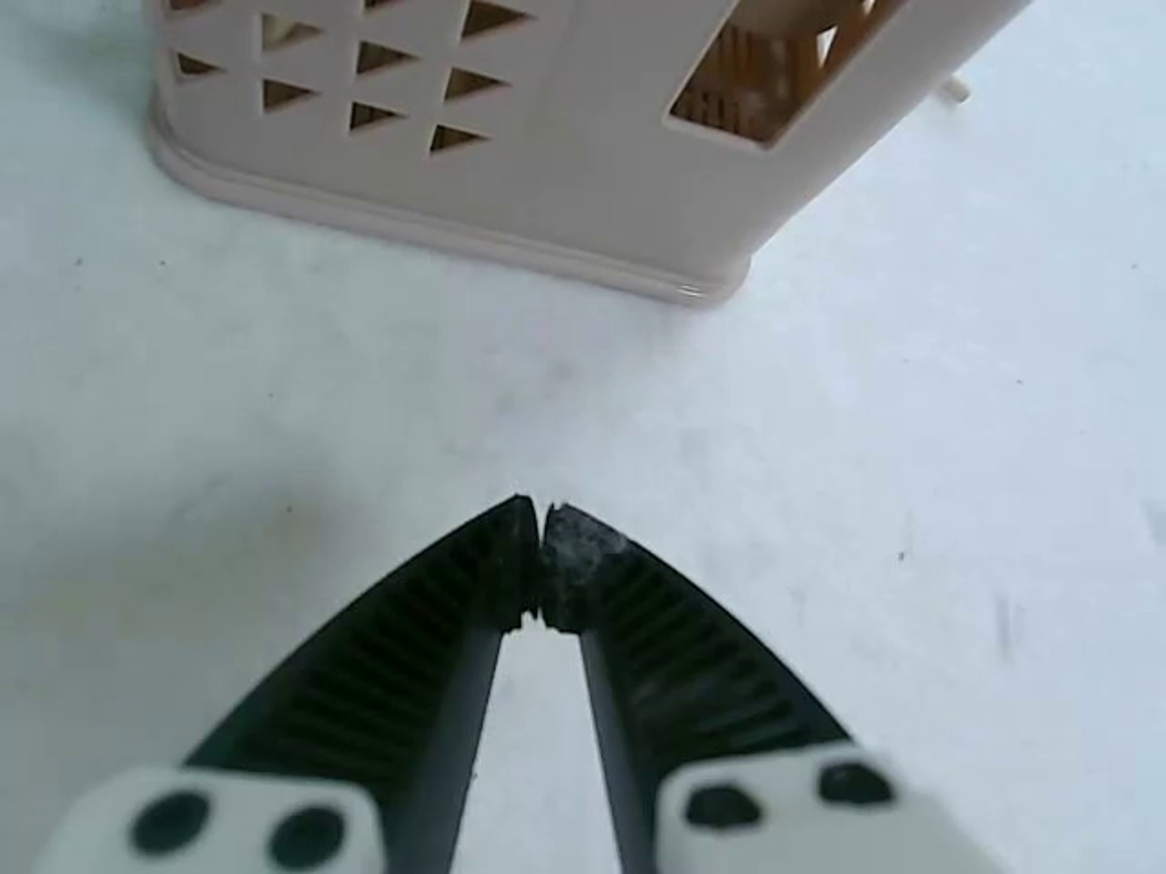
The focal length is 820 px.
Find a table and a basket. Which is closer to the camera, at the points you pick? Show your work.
Table: pixel (948, 512), depth ≈ 22.6 cm
Basket: pixel (549, 164), depth ≈ 17.1 cm
Compare the depths: 17.1 < 22.6
Closer: basket
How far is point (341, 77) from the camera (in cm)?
15.1
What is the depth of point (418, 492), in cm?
17.8
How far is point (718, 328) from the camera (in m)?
0.223
